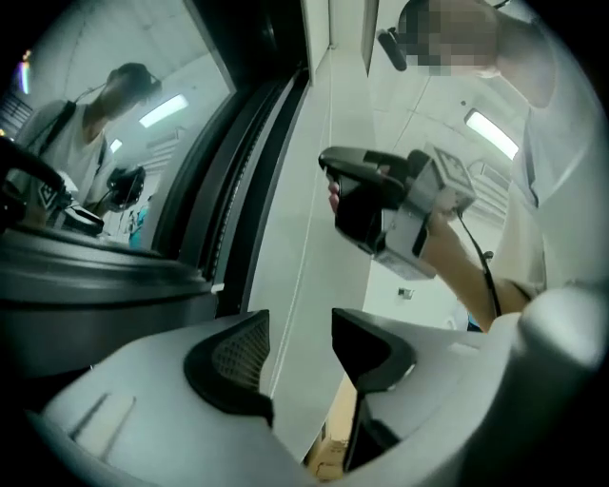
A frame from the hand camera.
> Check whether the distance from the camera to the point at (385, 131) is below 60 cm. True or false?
False
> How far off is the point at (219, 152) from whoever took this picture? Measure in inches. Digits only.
9.8
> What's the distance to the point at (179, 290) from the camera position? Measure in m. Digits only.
0.173
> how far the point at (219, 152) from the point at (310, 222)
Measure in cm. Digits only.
24.5
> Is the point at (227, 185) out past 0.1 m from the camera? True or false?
True
